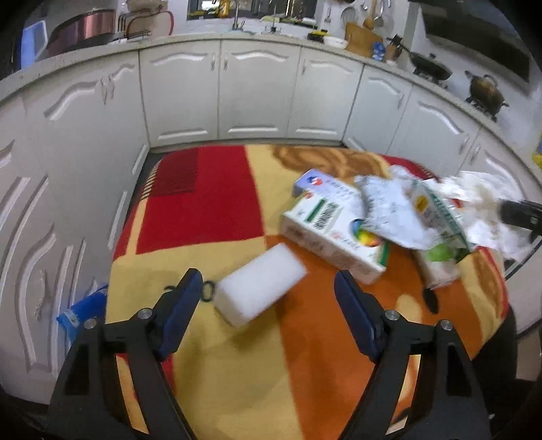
**Need to know the nearer one: the point at (295, 370) or the point at (356, 56).**
the point at (295, 370)

**Distance of the point at (193, 360) from the lens?**
11.6 centimeters

**How much distance separates the camera from the point at (434, 210)?**
20.6 centimeters

**Which would the camera see as farther away: the point at (275, 81) or the point at (344, 241)?**
the point at (275, 81)

**How far off is the point at (352, 82) from whoever took this picture?**
109.2 centimeters

**how far is the point at (434, 210) from the point at (356, 56) in real life**
131.2 centimeters

